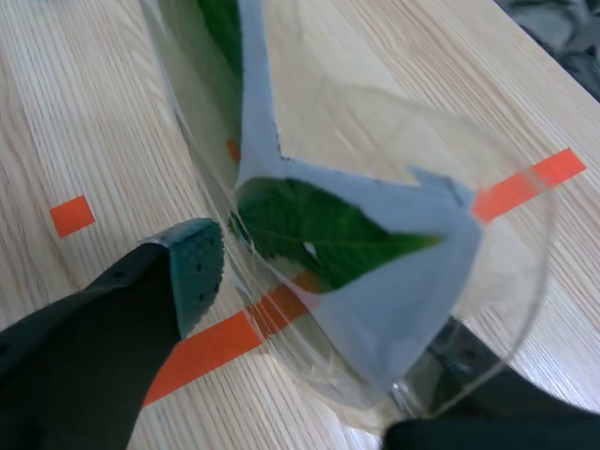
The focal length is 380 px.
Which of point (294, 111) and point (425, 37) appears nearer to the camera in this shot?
point (294, 111)

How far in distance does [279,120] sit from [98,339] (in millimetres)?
215

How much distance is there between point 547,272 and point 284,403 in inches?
7.06

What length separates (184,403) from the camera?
180 millimetres

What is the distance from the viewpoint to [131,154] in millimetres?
236

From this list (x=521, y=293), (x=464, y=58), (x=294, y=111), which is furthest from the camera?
(x=464, y=58)

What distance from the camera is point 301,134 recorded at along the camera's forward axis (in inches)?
10.16

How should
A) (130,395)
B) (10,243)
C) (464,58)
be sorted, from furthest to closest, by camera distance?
(464,58) → (10,243) → (130,395)

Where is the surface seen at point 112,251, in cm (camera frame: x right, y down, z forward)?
(-10.3, 1.5, 20.8)

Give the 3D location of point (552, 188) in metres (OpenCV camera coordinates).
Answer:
(0.178, -0.026, 0.263)

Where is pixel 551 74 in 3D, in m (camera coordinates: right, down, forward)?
(0.214, -0.128, 0.317)

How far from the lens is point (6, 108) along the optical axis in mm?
240

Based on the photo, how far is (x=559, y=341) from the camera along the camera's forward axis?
0.705 ft

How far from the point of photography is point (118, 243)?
21.0 cm

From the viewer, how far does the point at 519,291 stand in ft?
0.743

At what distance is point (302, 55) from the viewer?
0.291 m

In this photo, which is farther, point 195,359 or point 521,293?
point 521,293

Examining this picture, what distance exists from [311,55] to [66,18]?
18.5cm

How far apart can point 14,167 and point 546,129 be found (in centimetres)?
36.7

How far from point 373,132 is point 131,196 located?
0.164 meters

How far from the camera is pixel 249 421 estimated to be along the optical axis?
7.09 inches

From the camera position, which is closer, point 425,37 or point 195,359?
point 195,359

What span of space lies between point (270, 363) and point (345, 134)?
156mm
